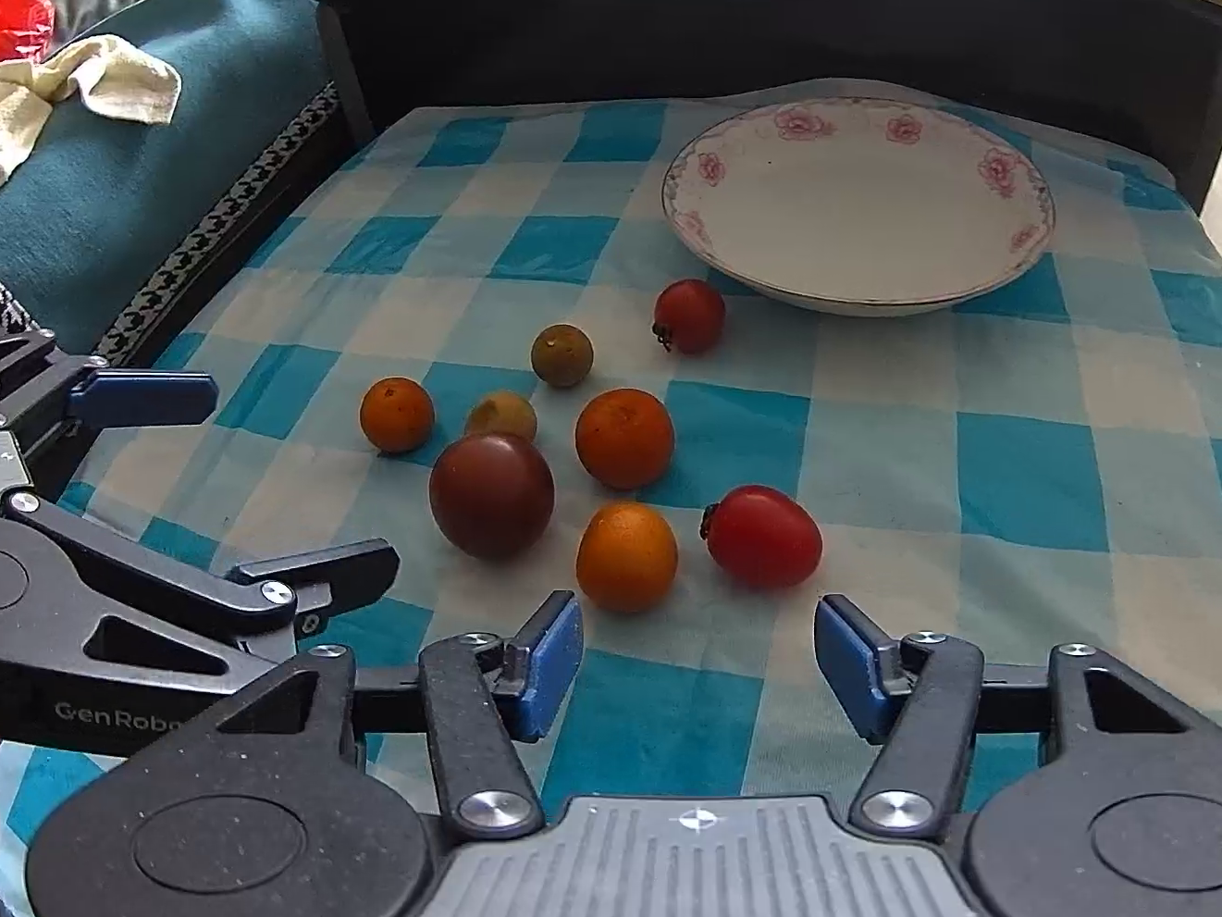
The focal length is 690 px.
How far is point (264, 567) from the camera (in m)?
0.132
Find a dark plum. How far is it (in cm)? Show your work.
Position in the image: (491, 494)
Edges: (491, 434), (491, 562)
Size in pixels = 562 − 434 = 128 px
Physical size ≈ 4.2 cm
Distance = focal length × physical size / size in pixels = 690 × 4.2 / 128 = 22.6 cm
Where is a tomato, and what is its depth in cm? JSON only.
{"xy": [763, 537], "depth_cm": 20.2}
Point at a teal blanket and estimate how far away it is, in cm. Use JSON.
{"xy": [144, 160], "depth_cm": 29.9}
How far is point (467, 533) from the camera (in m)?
0.215
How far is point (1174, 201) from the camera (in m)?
0.316
